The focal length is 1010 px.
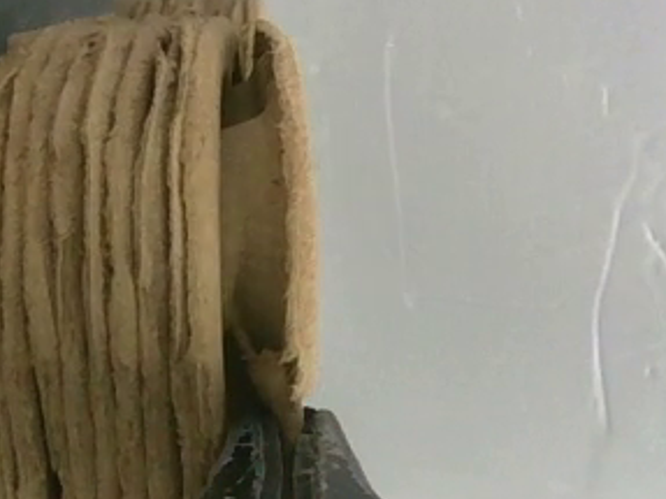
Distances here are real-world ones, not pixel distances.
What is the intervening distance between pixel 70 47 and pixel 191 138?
2.4 cm

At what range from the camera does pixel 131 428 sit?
0.138m

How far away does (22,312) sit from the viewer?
0.459ft

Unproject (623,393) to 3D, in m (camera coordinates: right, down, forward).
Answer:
(0.119, 0.060, 0.414)

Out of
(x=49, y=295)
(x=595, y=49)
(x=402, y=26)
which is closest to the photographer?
(x=49, y=295)

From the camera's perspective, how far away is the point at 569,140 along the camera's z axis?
39.8 cm

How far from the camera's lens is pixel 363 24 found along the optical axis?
0.430 meters

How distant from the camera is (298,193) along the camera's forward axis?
0.138 meters

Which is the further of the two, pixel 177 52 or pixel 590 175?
pixel 590 175

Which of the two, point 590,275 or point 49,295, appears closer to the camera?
point 49,295

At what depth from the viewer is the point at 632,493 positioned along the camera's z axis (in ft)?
1.388

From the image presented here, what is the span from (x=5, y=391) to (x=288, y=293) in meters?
0.043

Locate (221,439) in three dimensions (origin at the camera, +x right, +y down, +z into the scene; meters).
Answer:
(-0.015, 0.026, 0.136)

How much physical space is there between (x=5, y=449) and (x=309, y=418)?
46 mm

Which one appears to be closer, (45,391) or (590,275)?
(45,391)

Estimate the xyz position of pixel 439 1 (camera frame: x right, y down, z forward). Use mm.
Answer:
(42, -99, 410)

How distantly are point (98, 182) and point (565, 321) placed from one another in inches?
12.39

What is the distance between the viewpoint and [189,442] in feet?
0.445

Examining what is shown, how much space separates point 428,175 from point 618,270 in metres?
0.089

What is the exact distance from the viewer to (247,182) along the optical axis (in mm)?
138

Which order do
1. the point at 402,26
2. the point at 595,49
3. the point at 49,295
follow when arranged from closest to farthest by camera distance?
1. the point at 49,295
2. the point at 595,49
3. the point at 402,26

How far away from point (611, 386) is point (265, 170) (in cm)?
31.2

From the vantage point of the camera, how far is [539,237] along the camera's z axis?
41.5cm
